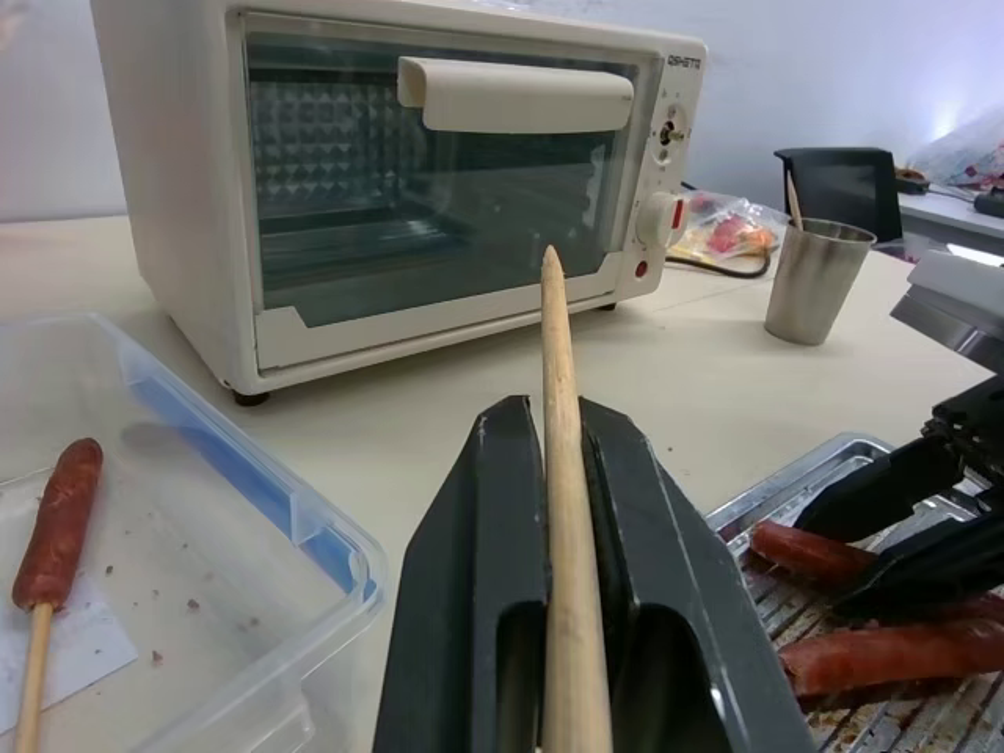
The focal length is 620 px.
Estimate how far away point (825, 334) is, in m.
0.491
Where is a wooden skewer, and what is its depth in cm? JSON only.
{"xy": [576, 697], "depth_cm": 5.5}
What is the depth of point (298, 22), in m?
0.243
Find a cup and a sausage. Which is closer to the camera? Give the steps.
Cup: at (824, 254), depth ≈ 45.7 cm
Sausage: at (43, 581), depth ≈ 20.8 cm
Compare the depths: 20.8 < 45.7
Answer: sausage
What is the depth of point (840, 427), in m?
0.367
